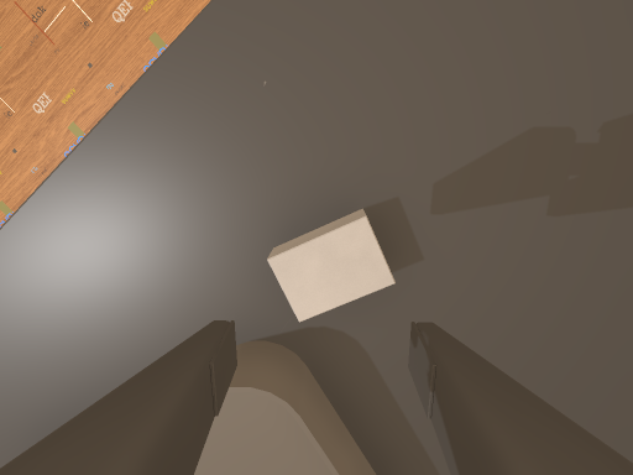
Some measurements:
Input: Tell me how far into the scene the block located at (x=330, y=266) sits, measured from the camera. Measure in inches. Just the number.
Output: 8.3
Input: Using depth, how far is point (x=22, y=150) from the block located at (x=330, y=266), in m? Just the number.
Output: 0.981
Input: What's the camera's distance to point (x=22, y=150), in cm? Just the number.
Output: 85.1
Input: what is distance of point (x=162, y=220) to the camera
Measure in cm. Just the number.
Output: 23.7
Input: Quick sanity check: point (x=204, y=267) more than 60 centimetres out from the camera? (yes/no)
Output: no
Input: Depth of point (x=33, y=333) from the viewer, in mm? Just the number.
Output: 262
